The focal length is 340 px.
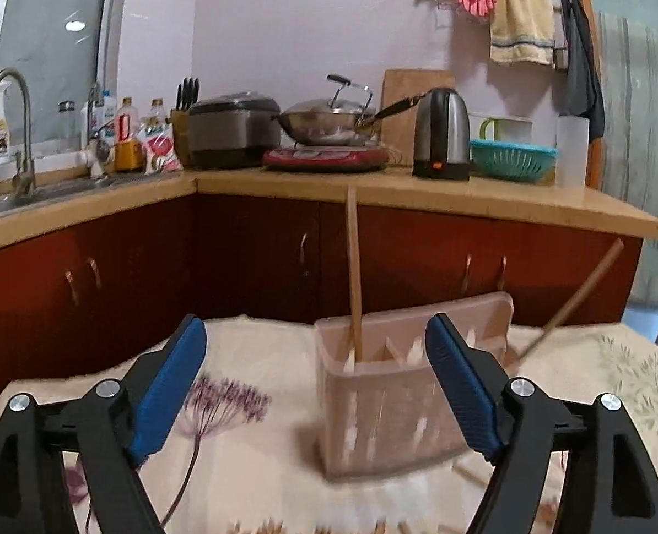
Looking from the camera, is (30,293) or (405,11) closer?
(30,293)

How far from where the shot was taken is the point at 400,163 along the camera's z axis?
107.6 centimetres

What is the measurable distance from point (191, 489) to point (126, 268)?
56.5cm

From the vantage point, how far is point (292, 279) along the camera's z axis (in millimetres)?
811

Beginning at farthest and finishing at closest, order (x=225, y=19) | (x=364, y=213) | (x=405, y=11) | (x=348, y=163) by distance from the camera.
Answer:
(x=225, y=19) → (x=405, y=11) → (x=348, y=163) → (x=364, y=213)

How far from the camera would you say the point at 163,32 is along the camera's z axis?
1117 mm

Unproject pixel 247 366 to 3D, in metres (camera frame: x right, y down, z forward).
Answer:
(-0.111, 0.138, 0.445)

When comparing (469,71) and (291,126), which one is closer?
(291,126)

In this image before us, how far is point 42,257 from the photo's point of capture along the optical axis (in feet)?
1.487

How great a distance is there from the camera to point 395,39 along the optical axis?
1.006m

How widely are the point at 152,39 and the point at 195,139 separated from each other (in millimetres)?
703

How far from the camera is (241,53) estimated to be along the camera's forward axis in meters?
1.230

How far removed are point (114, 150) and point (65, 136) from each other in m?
0.274

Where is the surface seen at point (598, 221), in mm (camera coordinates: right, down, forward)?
(521, -70, 498)

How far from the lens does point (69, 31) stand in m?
0.833

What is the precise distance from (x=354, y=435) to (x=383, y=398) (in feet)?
0.140

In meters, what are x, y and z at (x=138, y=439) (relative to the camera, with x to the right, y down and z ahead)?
(-0.044, 0.042, 0.064)

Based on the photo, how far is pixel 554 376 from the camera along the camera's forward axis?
0.375 m

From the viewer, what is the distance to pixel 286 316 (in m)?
0.856

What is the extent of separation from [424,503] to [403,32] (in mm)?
1297

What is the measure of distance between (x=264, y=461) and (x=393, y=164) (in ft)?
3.207

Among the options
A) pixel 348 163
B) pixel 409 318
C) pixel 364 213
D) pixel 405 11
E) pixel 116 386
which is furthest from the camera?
pixel 405 11

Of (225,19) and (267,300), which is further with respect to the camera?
(225,19)
